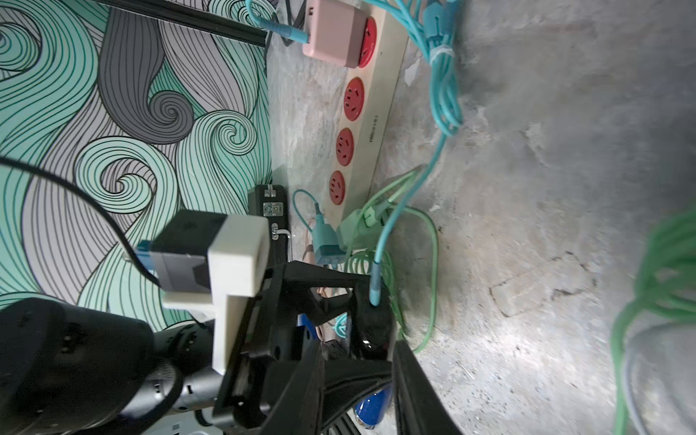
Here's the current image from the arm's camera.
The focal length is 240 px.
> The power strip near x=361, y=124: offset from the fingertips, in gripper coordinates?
right by 0.5 centimetres / up by 5.6 centimetres / forward by 18.3 centimetres
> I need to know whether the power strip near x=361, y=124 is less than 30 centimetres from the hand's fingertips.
yes
